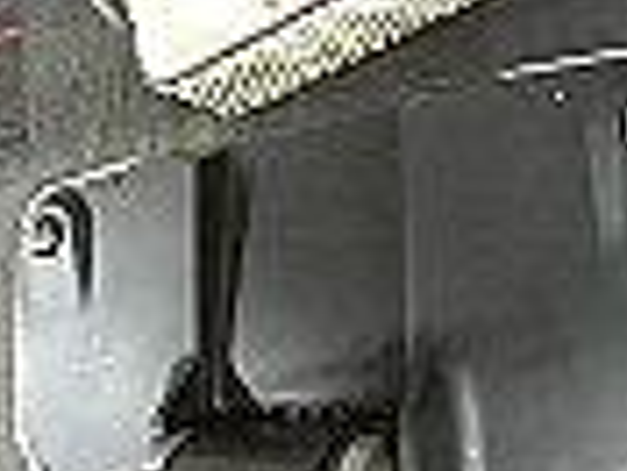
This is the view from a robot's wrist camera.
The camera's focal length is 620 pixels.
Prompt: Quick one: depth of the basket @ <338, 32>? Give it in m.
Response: 0.684 m.

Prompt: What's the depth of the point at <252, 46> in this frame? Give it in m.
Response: 0.659 m.

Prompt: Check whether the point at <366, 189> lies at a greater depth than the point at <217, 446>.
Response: Yes.

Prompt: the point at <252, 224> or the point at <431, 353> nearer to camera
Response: The point at <431, 353>.

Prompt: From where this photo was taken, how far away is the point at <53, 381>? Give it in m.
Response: 0.590 m.

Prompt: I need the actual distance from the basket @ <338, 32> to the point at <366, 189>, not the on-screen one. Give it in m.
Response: 0.251 m.

